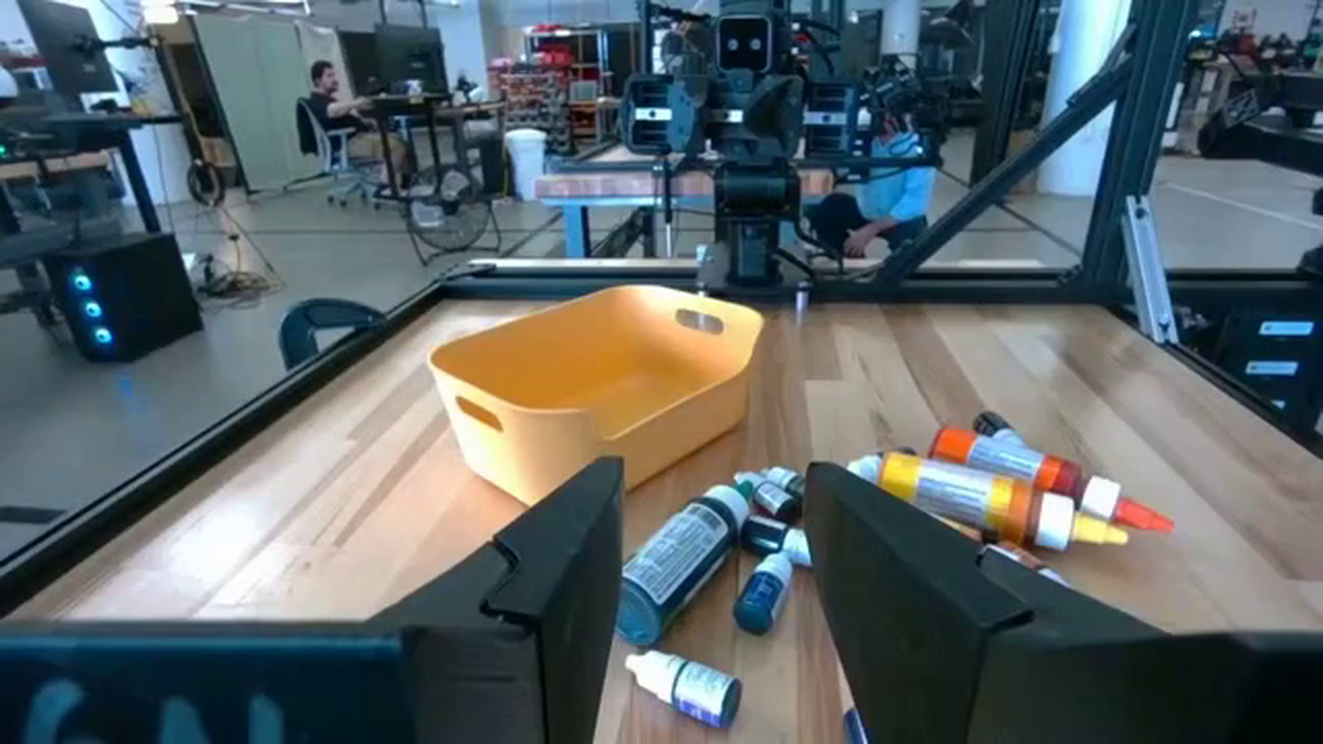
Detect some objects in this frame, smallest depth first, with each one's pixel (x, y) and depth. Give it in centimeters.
1. small blue bottle: [712, 697], 26.3 cm
2. small blue bottle: [757, 608], 30.6 cm
3. small blue bottle: [677, 563], 31.3 cm
4. orange glue bottle: [1020, 513], 34.9 cm
5. small blue bottle: [761, 536], 35.8 cm
6. orange glue bottle: [1003, 453], 39.2 cm
7. yellow plastic bin: [648, 377], 57.6 cm
8. black office chair: [298, 329], 65.7 cm
9. black computer tower: [1278, 356], 73.5 cm
10. black computer tower: [129, 296], 304.6 cm
11. computer monitor: [358, 48], 386.5 cm
12. computer monitor: [404, 52], 395.0 cm

